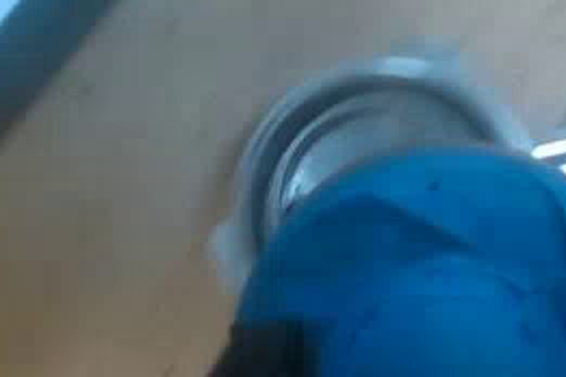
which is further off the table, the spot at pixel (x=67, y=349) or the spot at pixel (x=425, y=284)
The spot at pixel (x=425, y=284) is higher.
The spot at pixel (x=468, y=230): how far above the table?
Its height is 15.7 centimetres.
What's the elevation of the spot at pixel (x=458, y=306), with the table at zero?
Its height is 17.1 centimetres.
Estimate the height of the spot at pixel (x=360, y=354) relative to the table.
It's 17.0 centimetres up.
